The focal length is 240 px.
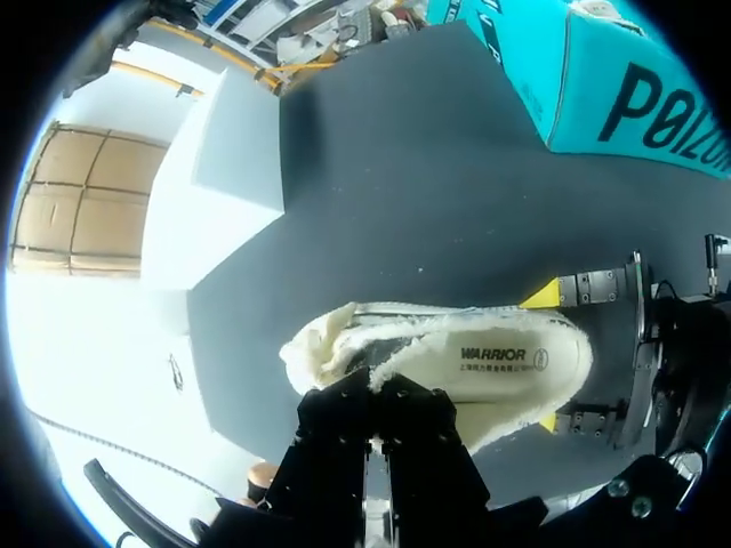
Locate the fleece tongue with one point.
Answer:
(326, 349)

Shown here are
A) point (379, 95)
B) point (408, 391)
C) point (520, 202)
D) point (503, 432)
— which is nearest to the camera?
point (408, 391)

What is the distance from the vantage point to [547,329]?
0.430 feet

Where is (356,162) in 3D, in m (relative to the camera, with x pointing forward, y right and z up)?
(0.251, -0.019, 0.134)

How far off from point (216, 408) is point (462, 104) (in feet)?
2.168

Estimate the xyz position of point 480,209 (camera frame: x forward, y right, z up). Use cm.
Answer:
(19.3, 9.5, 6.4)

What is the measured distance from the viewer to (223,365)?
0.358 metres

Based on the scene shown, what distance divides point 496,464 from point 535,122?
1.118 ft

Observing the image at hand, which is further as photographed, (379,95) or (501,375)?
(379,95)

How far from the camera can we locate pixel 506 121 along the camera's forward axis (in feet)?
0.583

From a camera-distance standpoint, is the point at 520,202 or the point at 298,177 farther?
the point at 298,177

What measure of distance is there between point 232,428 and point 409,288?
0.450 meters

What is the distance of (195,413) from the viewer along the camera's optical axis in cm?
73.2

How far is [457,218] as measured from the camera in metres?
0.202

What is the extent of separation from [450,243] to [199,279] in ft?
1.550

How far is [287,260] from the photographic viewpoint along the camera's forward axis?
0.943 feet

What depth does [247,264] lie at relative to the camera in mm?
325

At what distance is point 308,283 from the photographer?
0.270 meters
